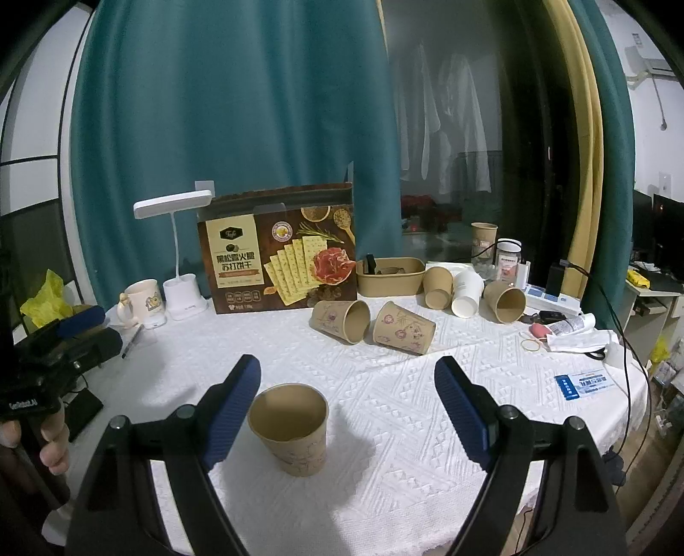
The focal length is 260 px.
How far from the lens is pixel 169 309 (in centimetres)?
54.5

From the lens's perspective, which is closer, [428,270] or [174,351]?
[174,351]

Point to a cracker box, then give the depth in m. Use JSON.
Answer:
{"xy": [280, 252], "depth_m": 0.516}

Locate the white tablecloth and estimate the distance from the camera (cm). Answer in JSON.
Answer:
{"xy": [406, 428], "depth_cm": 27.1}

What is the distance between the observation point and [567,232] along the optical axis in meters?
0.741

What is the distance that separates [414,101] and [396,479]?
55.46 inches

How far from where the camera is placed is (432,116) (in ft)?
3.568

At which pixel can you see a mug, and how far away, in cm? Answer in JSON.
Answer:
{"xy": [141, 301], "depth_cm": 48.8}

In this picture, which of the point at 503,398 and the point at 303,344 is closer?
the point at 503,398

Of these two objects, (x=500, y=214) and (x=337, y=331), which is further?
(x=500, y=214)

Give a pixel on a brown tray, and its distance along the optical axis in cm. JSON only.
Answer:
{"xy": [390, 279], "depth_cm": 58.1}

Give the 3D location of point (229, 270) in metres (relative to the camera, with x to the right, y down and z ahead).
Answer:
(-0.245, -0.034, 0.519)

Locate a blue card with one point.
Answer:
[583, 383]

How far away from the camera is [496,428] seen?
0.062 m

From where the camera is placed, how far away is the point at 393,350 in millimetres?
415

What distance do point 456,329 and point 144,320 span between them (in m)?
0.680

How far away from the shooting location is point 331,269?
0.544 metres

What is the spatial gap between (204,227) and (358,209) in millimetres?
350

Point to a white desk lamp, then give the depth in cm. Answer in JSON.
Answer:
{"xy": [183, 294], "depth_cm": 55.3}

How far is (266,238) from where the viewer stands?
0.502m

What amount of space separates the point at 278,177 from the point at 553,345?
677mm

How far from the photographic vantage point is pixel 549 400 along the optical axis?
256 millimetres

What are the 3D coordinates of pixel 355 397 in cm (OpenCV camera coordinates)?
(1.3, 14.7, 32.7)
